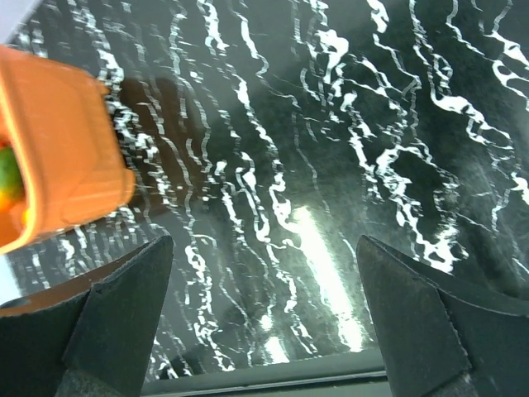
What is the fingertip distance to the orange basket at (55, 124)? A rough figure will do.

About 39 cm.

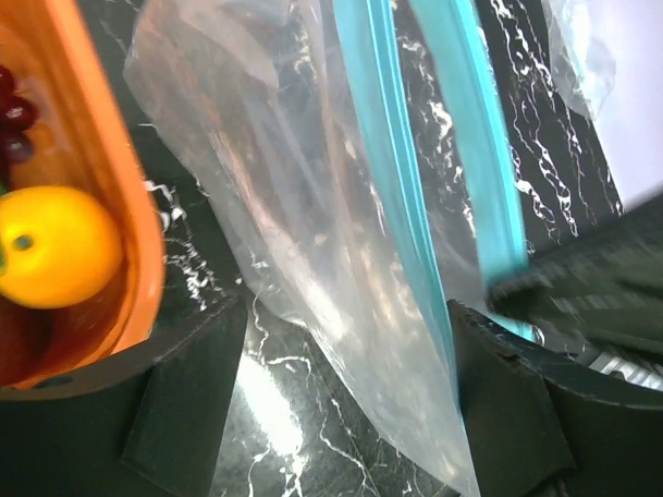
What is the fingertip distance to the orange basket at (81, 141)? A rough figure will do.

About 23 cm.

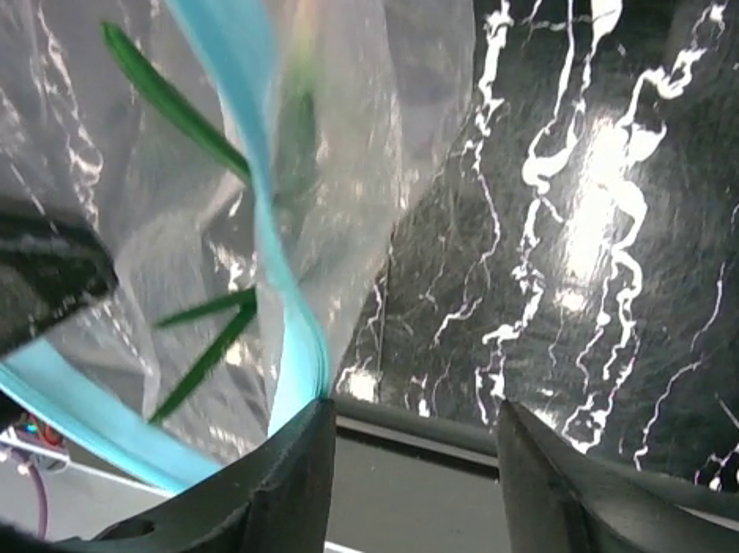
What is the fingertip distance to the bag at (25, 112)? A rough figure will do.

About 37 cm.

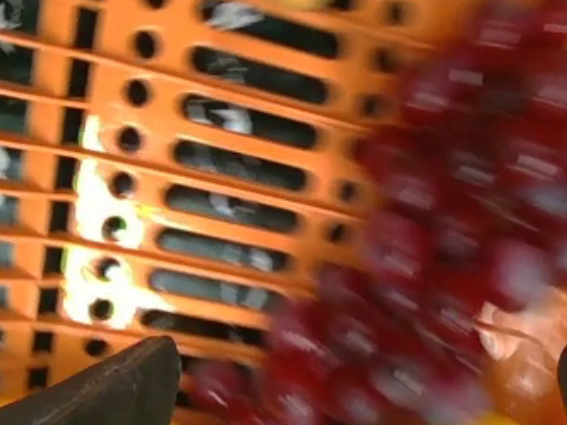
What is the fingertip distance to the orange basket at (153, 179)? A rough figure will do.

About 12 cm.

